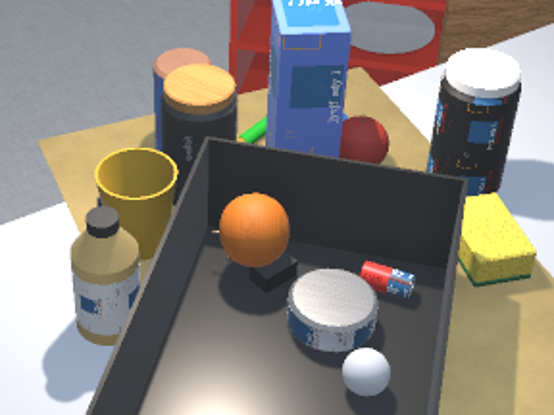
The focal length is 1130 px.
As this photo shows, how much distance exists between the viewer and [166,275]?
1.05 metres

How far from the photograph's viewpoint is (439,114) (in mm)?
1220

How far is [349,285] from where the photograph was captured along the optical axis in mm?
1102

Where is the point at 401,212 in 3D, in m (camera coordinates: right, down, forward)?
(0.123, 0.004, 1.143)

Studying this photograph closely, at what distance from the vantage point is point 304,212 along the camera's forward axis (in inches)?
46.02

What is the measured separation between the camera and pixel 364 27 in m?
2.67

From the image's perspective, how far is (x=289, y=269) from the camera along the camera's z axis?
1.14m

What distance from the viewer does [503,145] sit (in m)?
1.22

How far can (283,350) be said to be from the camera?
108.1 centimetres

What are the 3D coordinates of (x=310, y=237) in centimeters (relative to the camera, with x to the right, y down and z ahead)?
(3.5, 3.1, 118.9)
